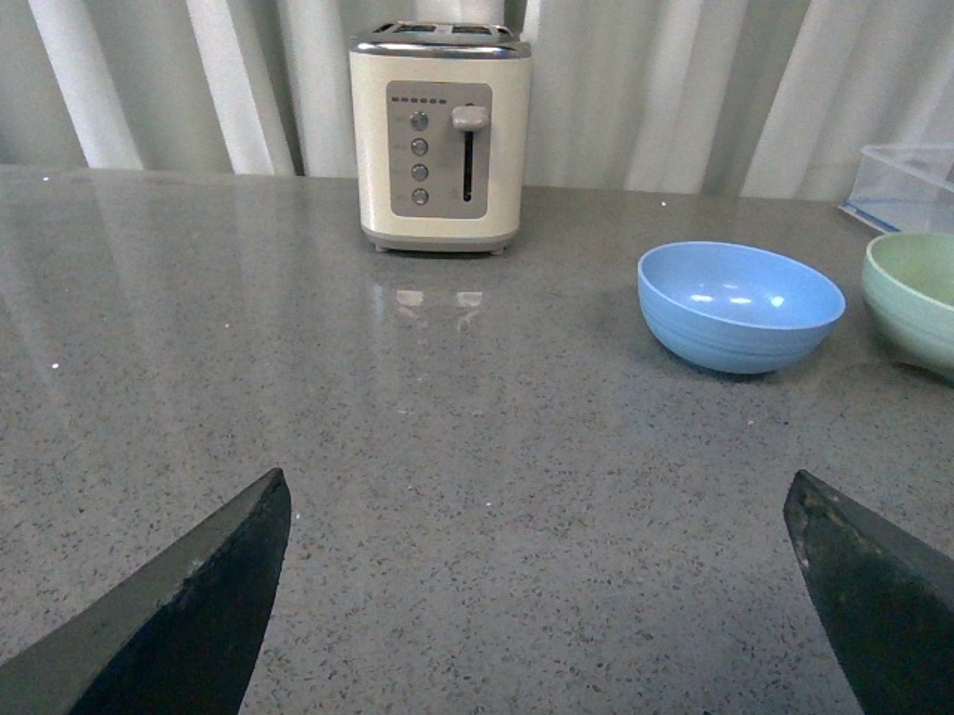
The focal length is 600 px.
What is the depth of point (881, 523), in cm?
8.6
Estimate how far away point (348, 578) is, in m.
0.261
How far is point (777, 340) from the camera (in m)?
0.370
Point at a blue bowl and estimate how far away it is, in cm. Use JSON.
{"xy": [743, 304], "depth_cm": 48.2}
